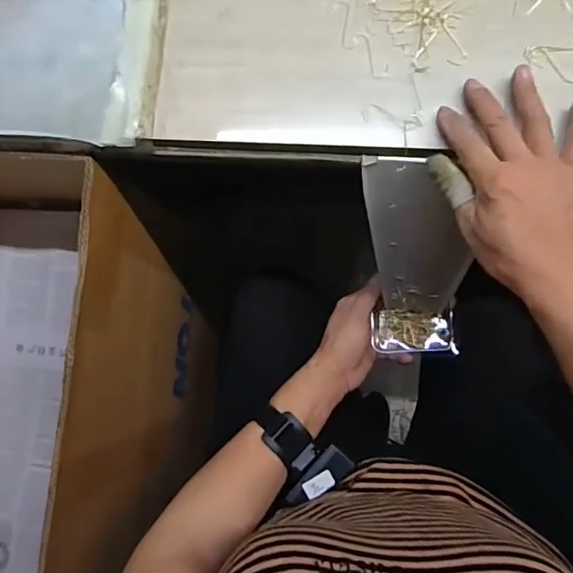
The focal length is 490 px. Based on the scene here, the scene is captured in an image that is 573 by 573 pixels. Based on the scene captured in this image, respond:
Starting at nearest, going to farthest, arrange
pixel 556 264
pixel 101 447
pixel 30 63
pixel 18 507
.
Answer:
pixel 556 264 < pixel 30 63 < pixel 101 447 < pixel 18 507

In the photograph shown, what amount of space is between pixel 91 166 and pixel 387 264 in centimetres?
28.8

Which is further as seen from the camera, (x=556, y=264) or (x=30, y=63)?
(x=30, y=63)

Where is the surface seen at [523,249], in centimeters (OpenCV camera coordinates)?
(15.7, -2.5, 32.8)

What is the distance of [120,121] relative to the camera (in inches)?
17.00

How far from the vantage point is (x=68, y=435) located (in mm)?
435

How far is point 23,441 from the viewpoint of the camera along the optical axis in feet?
2.026

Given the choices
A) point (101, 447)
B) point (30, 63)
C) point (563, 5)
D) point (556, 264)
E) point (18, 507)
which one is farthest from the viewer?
point (18, 507)

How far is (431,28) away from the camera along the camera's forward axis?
392 millimetres

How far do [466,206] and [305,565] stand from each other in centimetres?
26.0

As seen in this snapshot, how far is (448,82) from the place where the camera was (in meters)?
0.384

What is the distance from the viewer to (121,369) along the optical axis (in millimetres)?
528

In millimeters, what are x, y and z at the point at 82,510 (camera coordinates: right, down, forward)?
(-192, 211, 466)

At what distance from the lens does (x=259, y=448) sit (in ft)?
1.470

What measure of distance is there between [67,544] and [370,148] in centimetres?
43.5

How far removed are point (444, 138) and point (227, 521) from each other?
0.359 meters

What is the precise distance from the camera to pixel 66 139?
0.445 metres

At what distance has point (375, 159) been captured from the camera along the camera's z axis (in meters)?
0.403

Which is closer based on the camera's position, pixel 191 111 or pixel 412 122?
pixel 412 122

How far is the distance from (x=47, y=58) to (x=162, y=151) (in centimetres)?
13.9

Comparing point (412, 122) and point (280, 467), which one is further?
point (280, 467)

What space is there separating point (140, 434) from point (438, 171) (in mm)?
446

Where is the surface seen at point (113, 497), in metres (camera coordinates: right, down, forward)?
(-0.186, 0.226, 0.530)
